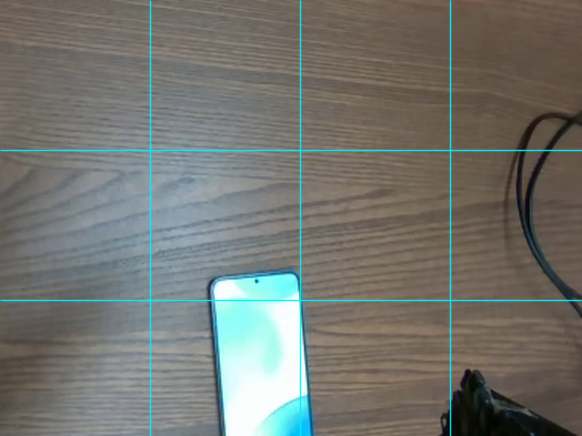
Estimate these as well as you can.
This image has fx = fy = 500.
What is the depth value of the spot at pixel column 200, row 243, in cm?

38.6 cm

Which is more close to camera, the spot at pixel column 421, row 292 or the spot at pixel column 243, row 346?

the spot at pixel column 243, row 346

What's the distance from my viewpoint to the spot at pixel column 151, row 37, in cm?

38.2 cm

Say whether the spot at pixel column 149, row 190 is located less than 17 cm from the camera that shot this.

no

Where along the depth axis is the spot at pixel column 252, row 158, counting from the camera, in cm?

41.2 cm

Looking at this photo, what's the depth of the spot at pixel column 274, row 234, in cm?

41.5 cm

